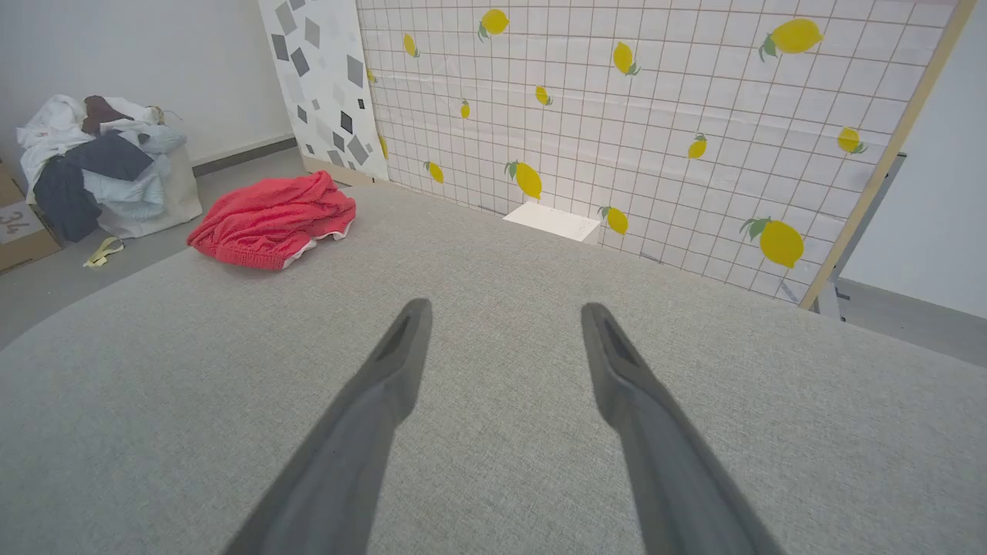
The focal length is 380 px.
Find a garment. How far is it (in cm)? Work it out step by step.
Position in the image: (265, 222)
Edge pixels: (199, 251), (346, 197)
Apparent size = sqrt((346 - 199)**2 + (251 - 197)**2) = 157 px
Physical size ~ 17.1 cm
Distance from the camera = focal length * physical size / apparent size = 380 * 17.1 / 157 = 41.4 cm
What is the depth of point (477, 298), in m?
0.35
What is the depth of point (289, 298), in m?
0.36
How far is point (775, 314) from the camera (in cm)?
34.4
